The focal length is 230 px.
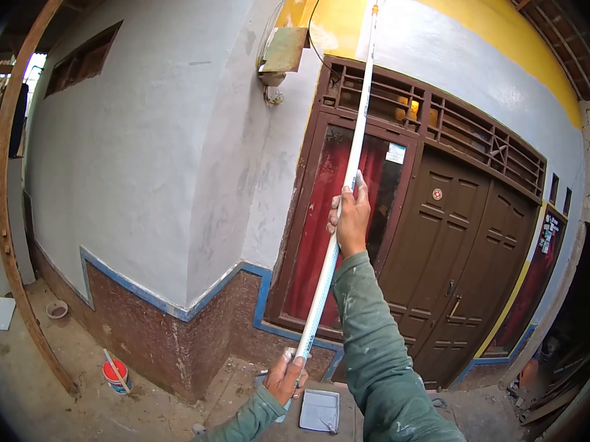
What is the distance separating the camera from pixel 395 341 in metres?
0.316

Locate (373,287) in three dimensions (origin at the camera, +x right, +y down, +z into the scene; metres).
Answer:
(0.133, 0.112, 0.357)

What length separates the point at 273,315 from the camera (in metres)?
1.433

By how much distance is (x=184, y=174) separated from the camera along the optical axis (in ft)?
2.294

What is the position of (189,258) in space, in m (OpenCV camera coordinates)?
(-0.392, 0.138, 0.774)

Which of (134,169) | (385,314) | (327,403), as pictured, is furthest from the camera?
(327,403)

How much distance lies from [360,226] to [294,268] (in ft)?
3.389

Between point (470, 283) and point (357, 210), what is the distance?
1.472 m

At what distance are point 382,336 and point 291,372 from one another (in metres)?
0.164

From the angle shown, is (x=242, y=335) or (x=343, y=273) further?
(x=242, y=335)

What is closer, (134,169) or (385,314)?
(385,314)

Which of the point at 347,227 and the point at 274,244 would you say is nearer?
the point at 347,227

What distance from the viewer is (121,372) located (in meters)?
0.828

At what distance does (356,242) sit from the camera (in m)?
0.378

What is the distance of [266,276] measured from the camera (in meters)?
1.407

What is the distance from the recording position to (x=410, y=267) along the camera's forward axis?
127.8 centimetres

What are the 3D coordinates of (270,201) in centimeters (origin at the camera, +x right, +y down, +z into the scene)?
(-14.0, -11.1, 131.5)

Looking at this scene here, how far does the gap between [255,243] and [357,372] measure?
43.85 inches

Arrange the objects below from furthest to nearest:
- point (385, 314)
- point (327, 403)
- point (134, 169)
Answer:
point (327, 403), point (134, 169), point (385, 314)

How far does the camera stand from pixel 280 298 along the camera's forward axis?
140.9cm

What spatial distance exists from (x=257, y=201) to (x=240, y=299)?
66.9cm

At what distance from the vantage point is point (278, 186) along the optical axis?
128.4cm

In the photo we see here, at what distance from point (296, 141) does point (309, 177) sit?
0.223 meters
